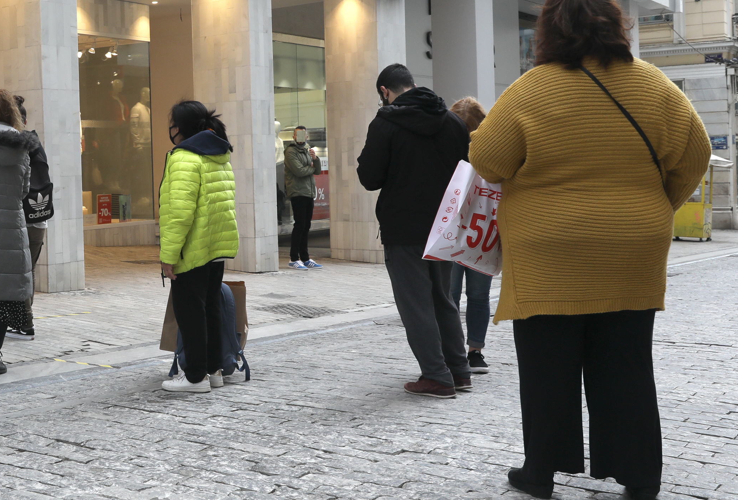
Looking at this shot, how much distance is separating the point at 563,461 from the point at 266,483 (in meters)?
1.27

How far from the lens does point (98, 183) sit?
16.4 m

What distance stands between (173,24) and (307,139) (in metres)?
4.13

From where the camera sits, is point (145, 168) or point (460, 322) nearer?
point (460, 322)

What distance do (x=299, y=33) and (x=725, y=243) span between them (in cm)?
1225

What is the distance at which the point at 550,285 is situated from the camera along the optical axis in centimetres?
340

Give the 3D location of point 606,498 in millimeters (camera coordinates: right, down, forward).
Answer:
(954, 998, 3567)

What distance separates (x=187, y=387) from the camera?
5688 millimetres

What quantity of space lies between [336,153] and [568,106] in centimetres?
1213

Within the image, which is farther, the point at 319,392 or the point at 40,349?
the point at 40,349

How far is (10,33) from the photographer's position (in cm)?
1047

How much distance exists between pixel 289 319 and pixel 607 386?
5.95 meters

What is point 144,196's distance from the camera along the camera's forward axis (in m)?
17.2

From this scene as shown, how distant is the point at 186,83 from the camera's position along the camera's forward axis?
58.6ft

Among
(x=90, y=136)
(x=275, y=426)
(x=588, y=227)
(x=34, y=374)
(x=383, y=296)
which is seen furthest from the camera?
(x=90, y=136)

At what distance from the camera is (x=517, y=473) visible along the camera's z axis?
12.0 ft

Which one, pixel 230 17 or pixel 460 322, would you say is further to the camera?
pixel 230 17

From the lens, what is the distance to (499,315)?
360cm

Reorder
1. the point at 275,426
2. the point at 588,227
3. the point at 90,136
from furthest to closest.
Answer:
the point at 90,136 → the point at 275,426 → the point at 588,227

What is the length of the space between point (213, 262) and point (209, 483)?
2.07 meters

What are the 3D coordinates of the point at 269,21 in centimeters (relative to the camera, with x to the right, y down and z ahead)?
(-149, -342, 1323)

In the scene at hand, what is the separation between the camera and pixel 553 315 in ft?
11.3

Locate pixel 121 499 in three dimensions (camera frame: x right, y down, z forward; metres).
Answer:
(-1.02, 1.03, 3.67)
